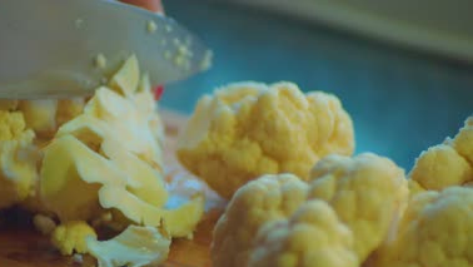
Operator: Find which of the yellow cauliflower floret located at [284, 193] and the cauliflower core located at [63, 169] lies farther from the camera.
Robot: cauliflower core
